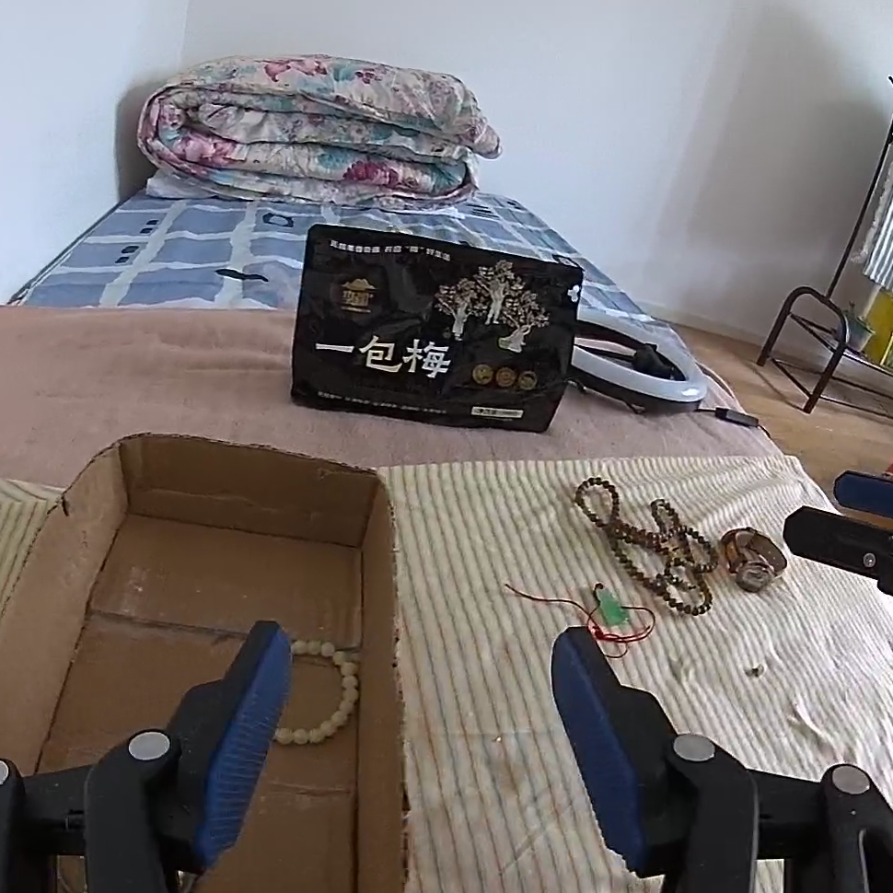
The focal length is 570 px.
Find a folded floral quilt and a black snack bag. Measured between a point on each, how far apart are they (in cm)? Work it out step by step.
Folded floral quilt: pixel (315, 128), depth ≈ 94.8 cm
Black snack bag: pixel (434, 330), depth ≈ 45.3 cm
Offset across the image ≈ 62.5 cm
Depth offset = 94.8 − 45.3 = 49.5 cm
Total distance = √(offset across the image² + depth offset²) = √(62.5² + 49.5²) = 79.7 cm
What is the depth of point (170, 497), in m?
0.321
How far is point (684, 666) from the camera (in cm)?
32.9
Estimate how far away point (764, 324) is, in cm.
198.5
